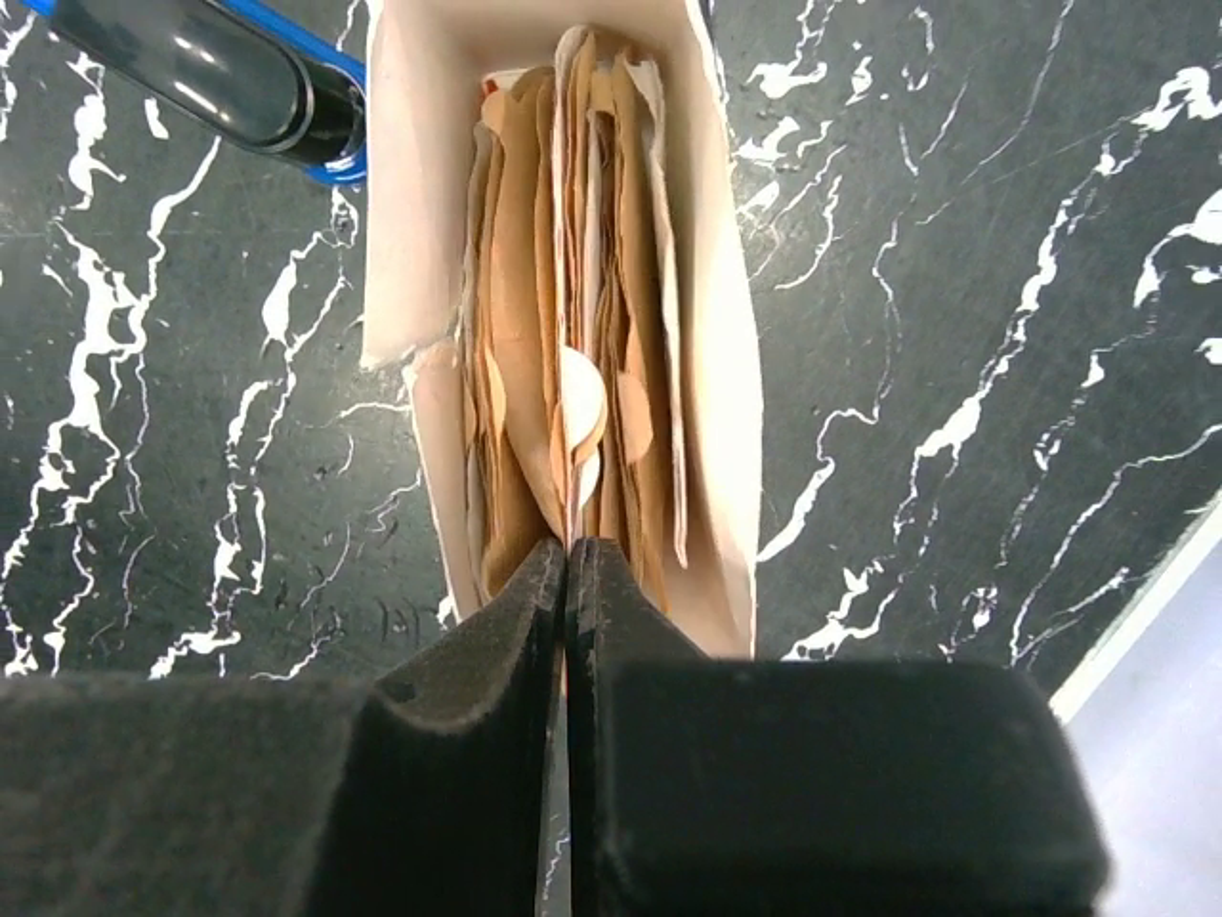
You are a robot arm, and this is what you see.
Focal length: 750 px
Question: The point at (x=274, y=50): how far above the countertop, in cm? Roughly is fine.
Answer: Roughly 6 centimetres

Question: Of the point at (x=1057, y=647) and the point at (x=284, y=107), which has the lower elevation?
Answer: The point at (x=1057, y=647)

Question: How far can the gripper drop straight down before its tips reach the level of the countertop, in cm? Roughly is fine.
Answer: Roughly 12 centimetres

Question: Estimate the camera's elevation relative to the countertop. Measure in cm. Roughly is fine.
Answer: Roughly 26 centimetres

